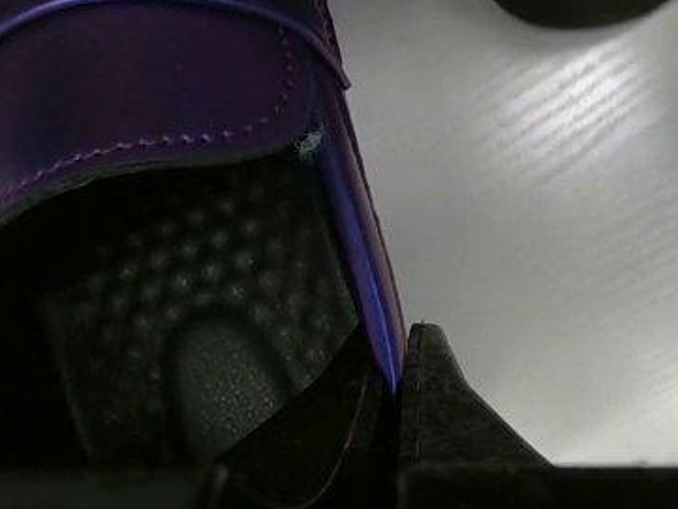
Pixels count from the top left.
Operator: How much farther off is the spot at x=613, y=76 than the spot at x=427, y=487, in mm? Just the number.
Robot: 189
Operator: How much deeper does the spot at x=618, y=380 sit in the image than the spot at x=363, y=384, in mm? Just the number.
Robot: 124
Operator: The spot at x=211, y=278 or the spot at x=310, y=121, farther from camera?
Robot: spot at x=211, y=278
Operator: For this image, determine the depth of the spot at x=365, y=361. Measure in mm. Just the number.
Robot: 115
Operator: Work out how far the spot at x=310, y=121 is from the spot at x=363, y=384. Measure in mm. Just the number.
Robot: 39
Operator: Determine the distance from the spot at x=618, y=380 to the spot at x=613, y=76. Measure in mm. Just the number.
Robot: 97
